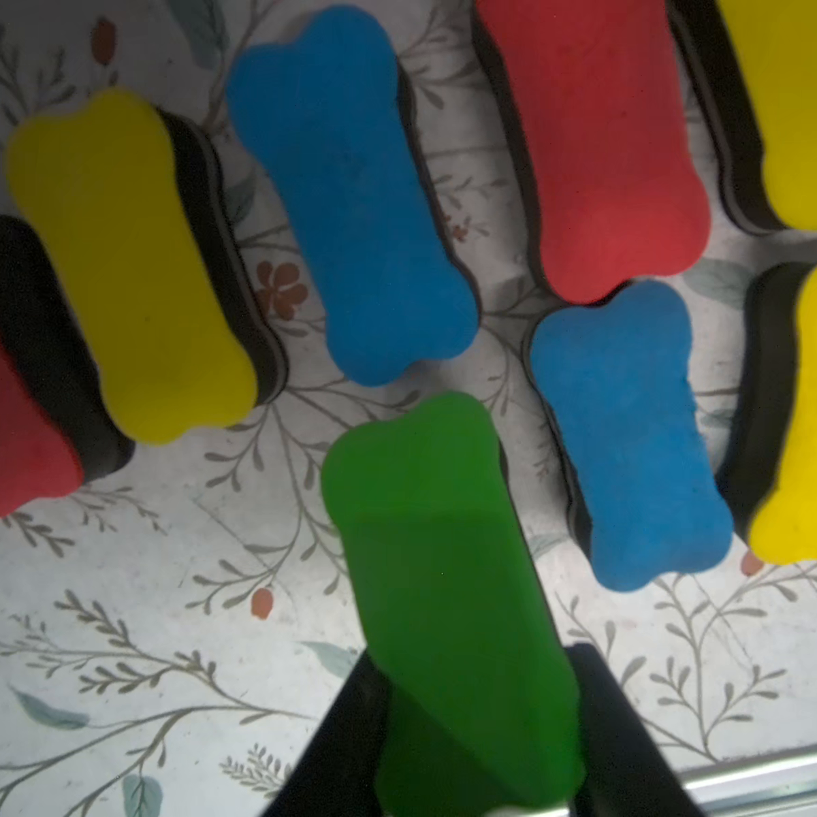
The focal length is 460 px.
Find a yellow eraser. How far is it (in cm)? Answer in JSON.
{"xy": [90, 163], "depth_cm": 9.8}
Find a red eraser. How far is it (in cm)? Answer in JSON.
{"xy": [581, 66], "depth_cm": 8.9}
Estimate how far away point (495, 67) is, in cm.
9.6
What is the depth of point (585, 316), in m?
0.103
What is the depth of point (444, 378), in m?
0.125
